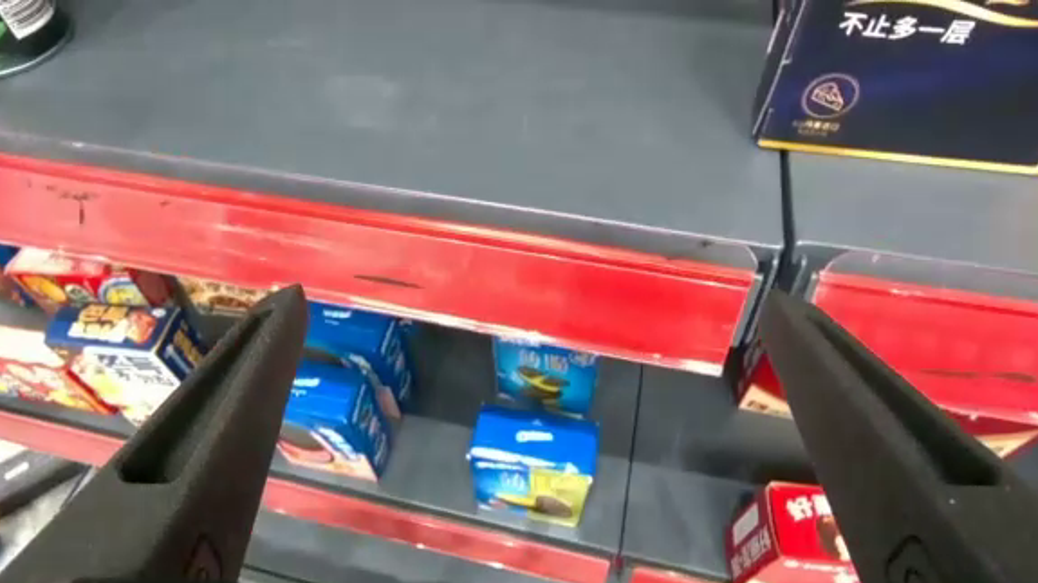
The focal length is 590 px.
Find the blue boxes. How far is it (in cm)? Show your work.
Location: (535, 461)
Endpoints: (471, 450), (592, 476)
Apparent span = √((592 − 471)² + (476 − 450)²) = 124 px
Physical span ≈ 10.1 cm
Depth = focal length × physical span / apparent span = 590 × 10.1 / 124 = 48.1 cm
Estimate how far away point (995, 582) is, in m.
0.07
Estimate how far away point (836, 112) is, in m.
0.21
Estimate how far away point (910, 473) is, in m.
0.08
